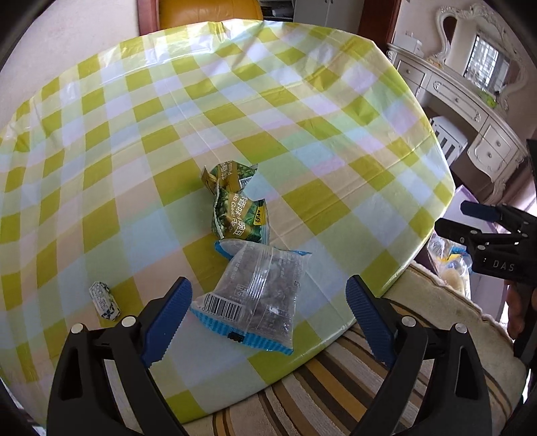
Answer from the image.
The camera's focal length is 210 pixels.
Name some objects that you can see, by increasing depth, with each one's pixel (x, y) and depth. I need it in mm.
- white wrapped candy: [104, 303], 123 mm
- clear plastic snack bag: [252, 304], 123 mm
- green snack packet: [236, 216], 166 mm
- green snack packet: [233, 176], 181 mm

